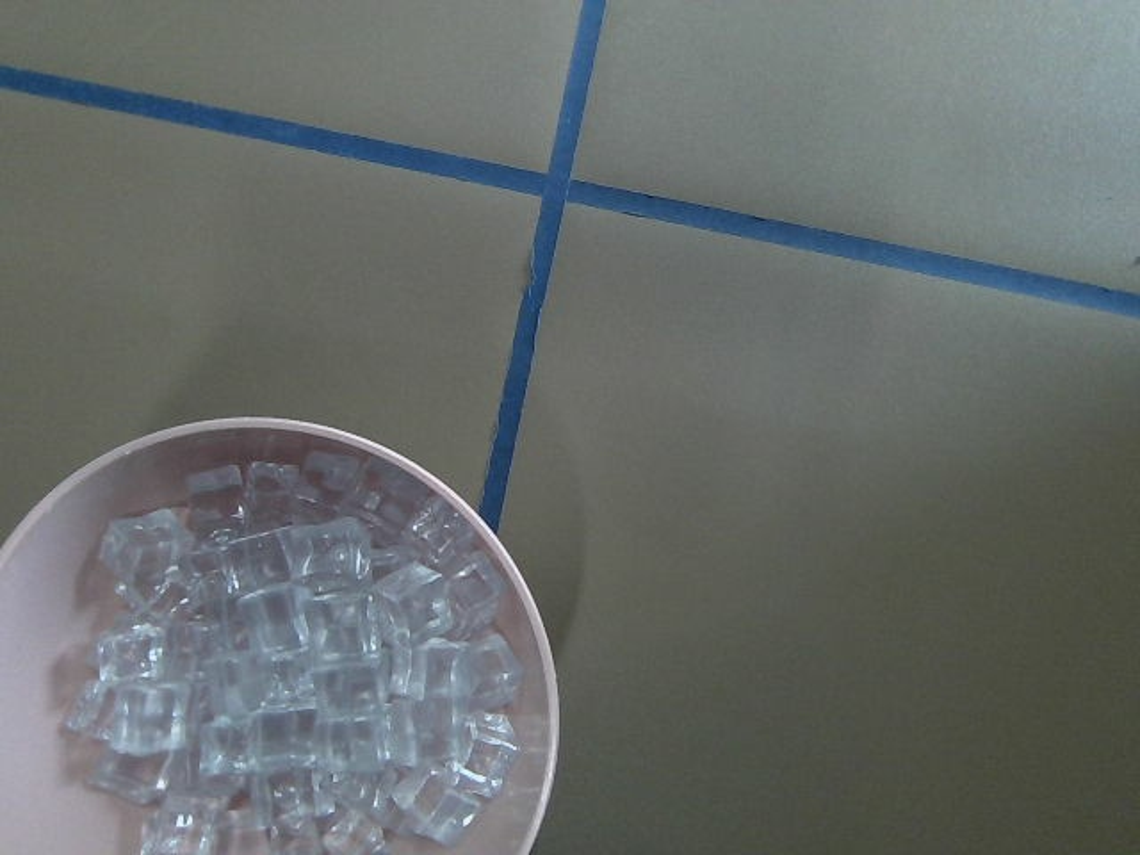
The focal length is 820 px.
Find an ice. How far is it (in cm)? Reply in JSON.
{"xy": [216, 490], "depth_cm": 31.7}
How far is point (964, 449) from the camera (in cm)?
36.9
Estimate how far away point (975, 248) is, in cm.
36.7
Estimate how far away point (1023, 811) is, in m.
0.373
